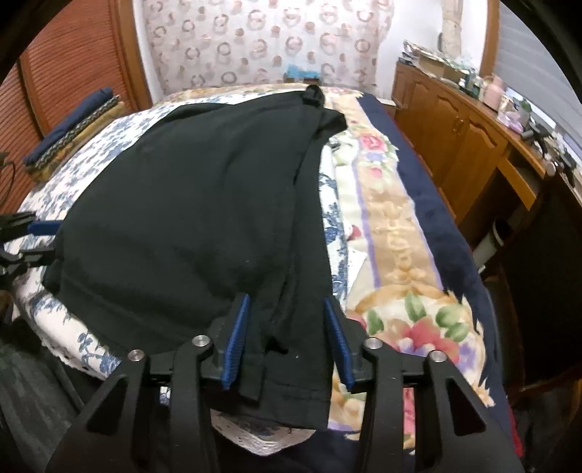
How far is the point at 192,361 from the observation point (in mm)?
64

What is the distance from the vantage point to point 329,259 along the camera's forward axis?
0.459 ft

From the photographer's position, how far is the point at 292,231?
0.14 m

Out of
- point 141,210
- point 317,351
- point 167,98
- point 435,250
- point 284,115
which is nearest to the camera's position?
point 317,351

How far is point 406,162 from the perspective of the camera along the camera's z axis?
0.69 m

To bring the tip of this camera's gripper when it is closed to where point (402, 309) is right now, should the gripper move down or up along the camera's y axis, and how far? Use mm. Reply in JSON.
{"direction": "down", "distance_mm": 96}

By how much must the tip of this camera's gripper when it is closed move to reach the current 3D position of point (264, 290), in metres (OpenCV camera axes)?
(-0.013, -0.009, -0.007)

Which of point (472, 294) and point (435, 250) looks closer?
point (472, 294)

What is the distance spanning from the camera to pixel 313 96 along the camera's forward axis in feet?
0.79

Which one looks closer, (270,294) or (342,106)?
(270,294)

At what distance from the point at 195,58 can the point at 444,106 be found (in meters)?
2.15

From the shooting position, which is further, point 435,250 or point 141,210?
point 435,250

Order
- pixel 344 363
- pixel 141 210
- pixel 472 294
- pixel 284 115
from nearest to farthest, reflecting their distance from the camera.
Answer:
pixel 344 363, pixel 141 210, pixel 284 115, pixel 472 294

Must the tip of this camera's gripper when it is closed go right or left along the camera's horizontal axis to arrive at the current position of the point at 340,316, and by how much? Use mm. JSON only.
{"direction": "right", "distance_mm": 24}

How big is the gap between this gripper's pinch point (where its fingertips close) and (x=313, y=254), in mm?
35

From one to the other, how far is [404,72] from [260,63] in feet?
4.31

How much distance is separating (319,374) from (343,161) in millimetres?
660

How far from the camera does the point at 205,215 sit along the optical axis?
148mm

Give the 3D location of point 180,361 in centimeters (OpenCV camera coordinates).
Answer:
(-3.6, 4.1, 6.3)

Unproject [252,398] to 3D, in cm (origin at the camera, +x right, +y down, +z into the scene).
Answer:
(-1.6, 7.7, 9.0)

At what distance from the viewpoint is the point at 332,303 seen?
10.6 cm

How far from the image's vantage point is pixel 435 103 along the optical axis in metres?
1.04

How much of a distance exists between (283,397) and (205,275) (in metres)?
0.08

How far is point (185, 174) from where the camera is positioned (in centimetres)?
17.4

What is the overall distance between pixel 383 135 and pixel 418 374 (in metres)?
0.97

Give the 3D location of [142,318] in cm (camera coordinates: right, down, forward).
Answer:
(-8.9, 4.8, 11.3)

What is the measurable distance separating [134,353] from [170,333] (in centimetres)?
5.2
